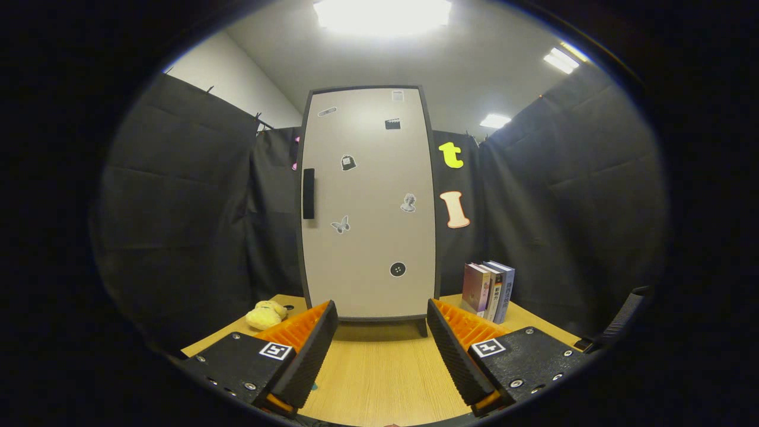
For my lab report, what is the width of the tall beige cabinet @ column 367, row 201, in cm? -> 33.1 cm.
How far does the camera sit from the small yellow plush toy @ column 266, row 314, in cm? -> 45.6 cm.
